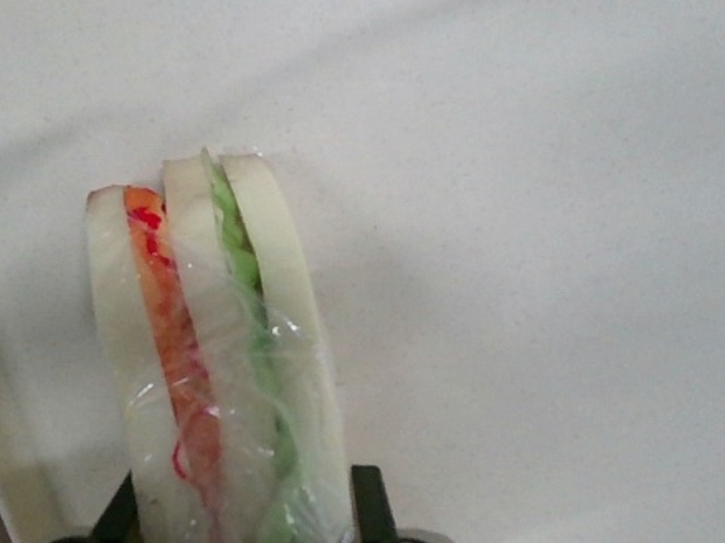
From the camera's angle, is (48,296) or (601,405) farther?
(601,405)

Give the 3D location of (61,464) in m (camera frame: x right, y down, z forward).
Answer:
(-0.092, 0.059, 0.187)

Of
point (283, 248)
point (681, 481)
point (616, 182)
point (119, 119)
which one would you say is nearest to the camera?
point (283, 248)

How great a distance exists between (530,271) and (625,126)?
0.159 feet

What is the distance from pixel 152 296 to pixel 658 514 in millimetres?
178

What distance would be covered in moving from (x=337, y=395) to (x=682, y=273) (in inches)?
4.33

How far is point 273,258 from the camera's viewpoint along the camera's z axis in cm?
14.7

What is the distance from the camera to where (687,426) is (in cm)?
21.1

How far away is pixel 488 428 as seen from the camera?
0.665 ft

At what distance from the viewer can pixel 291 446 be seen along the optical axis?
5.12 inches

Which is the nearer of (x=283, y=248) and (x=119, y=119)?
(x=283, y=248)

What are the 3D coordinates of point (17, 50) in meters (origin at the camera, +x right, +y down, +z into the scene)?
(-0.092, -0.059, 0.164)

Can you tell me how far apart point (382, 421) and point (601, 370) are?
2.74 inches

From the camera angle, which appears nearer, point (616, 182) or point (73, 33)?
point (73, 33)

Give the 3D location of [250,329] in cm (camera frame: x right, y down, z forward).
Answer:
(-2.5, 1.3, 13.8)

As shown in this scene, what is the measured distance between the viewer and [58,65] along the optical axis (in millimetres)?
166

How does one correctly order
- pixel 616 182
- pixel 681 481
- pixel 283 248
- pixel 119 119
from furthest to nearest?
pixel 681 481 > pixel 616 182 > pixel 119 119 > pixel 283 248

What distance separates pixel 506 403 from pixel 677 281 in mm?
63

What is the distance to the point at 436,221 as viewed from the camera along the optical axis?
0.19 meters

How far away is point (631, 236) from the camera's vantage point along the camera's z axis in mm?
196

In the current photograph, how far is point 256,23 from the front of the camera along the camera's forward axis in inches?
6.75

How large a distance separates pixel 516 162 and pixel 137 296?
111 mm

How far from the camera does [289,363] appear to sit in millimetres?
137
